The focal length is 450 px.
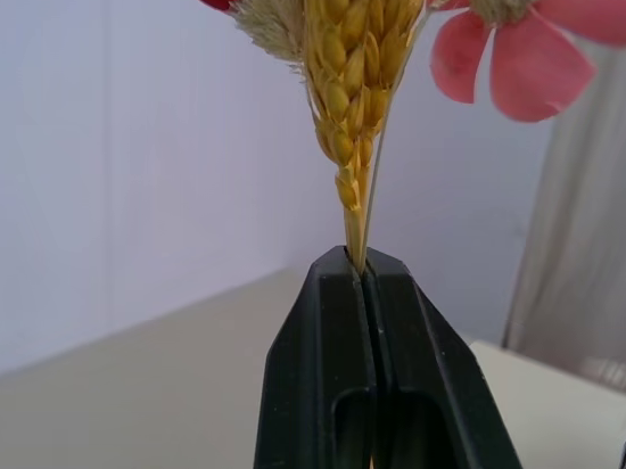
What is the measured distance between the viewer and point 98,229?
54.8 cm

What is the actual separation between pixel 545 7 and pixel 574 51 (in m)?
0.012

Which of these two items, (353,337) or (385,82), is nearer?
(353,337)

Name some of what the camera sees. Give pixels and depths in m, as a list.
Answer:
- straw stalks (357, 58): 0.086 m

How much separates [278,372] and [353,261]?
0.100ft

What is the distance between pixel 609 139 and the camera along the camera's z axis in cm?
111.9

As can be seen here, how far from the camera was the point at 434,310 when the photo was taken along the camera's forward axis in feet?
0.239

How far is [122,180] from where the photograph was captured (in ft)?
1.828

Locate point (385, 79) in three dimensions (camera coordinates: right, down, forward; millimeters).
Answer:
(14, -31, 89)

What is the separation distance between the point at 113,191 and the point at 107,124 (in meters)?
0.082

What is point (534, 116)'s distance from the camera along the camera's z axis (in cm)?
11.5

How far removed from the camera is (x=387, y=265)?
3.27 inches

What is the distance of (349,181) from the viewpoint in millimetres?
90

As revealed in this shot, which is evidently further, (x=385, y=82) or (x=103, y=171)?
(x=103, y=171)

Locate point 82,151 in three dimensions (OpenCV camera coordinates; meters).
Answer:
(-0.264, -0.095, 0.508)

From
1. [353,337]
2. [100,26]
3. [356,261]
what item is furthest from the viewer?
[100,26]

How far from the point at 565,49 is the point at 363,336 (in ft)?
0.269

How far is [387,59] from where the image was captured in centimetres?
8.8
